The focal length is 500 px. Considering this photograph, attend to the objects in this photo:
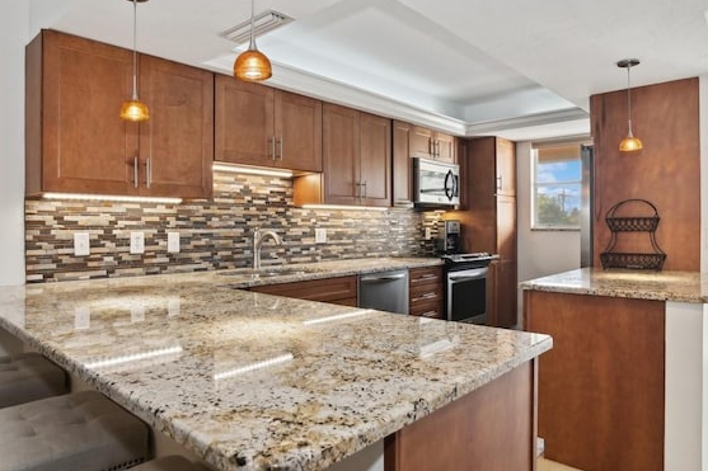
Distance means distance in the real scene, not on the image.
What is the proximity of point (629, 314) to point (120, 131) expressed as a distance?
2.62 metres

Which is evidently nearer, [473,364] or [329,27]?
[473,364]

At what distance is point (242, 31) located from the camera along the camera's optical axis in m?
2.36

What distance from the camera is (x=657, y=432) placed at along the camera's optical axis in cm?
226

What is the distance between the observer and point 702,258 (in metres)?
3.24

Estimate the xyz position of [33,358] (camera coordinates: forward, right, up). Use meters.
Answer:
(1.98, -1.30, -0.50)

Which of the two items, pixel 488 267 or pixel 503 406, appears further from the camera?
pixel 488 267

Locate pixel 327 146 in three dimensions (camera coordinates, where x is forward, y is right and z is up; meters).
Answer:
(3.69, -0.20, 0.66)

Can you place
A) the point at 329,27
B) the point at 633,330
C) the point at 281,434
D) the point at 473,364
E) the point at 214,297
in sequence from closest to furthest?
the point at 281,434 < the point at 473,364 < the point at 214,297 < the point at 633,330 < the point at 329,27

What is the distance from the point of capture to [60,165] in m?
2.30

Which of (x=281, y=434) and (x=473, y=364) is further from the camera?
(x=473, y=364)

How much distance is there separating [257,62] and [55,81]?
1.35 m

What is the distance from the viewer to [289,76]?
3.24 metres

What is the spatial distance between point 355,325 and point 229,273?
6.09 feet

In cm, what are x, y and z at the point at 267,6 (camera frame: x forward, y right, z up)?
(207, -37, 97)

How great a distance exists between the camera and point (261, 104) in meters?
3.20

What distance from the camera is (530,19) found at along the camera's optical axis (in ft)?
7.52

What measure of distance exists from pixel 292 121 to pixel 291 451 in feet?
9.87

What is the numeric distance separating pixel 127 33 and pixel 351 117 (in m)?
1.89

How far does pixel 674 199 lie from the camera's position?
10.9 ft

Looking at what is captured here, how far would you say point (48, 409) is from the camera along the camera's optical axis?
54.9 inches

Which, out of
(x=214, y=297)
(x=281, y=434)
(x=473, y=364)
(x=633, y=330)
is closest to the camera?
(x=281, y=434)

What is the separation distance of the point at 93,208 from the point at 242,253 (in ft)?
3.41
